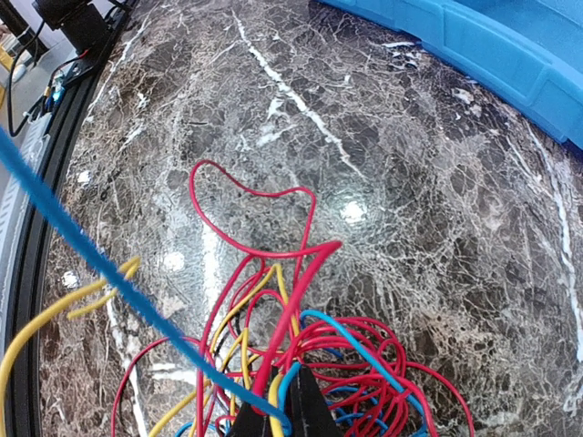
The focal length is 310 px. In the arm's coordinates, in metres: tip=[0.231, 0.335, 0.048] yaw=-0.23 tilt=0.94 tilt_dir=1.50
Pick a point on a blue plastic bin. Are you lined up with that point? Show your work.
Blue plastic bin: at (519, 47)
Where the gripper would land if it went straight down: (284, 377)
Offset right in the image ≈ 0.133 m
Offset up in the image ≈ 0.136 m
Image right, in the arm's axes = (cos(yaw), sin(yaw)) = (cos(-0.23), sin(-0.23)) = (0.974, -0.228)
Image up, in the arm's axes = (-sin(yaw), cos(yaw)) = (0.228, 0.974)
Move = offset right × image right + offset up × image up = 0.133 × (0.974, -0.228) + 0.136 × (0.228, 0.974) = (0.161, 0.102) m
Goal = tip + move = (0.231, 0.335) + (0.161, 0.102) = (0.392, 0.437) m
Distance to move = √(0.161² + 0.102²) = 0.191 m
Lined up (within 0.02 m)? 0.191 ≥ 0.02, so no
